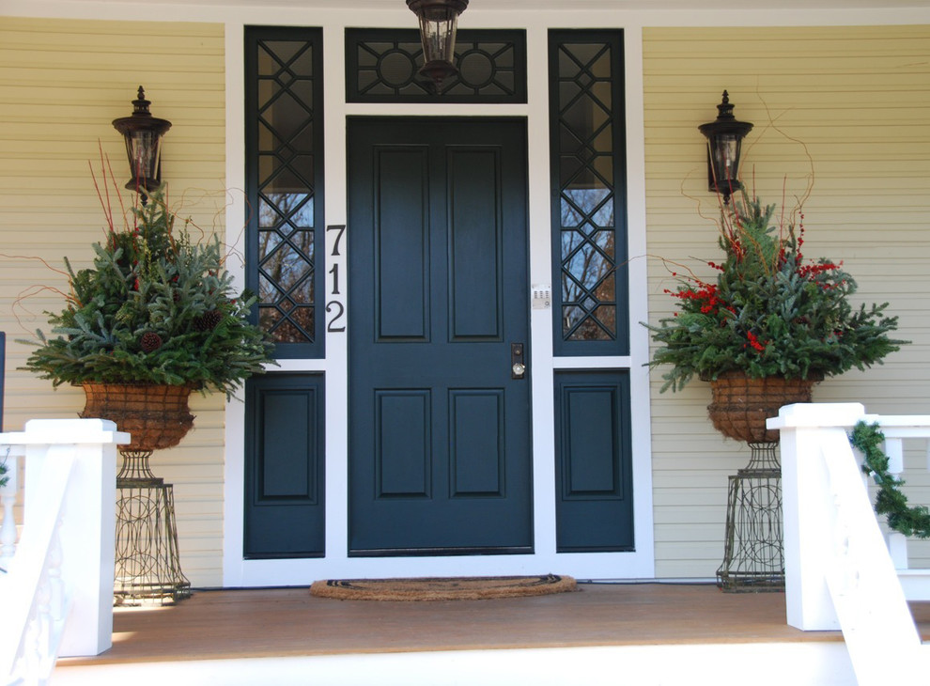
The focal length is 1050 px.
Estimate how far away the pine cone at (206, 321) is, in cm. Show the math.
Edges: (196, 328), (221, 312)
Physical span ≈ 11.9 cm
Span in pixels = sqrt((221 - 196)^2 + (328 - 312)^2) = 30 px
Distance = focal length * physical span / span in pixels = 1050 * 11.9 / 30 = 416.5 cm
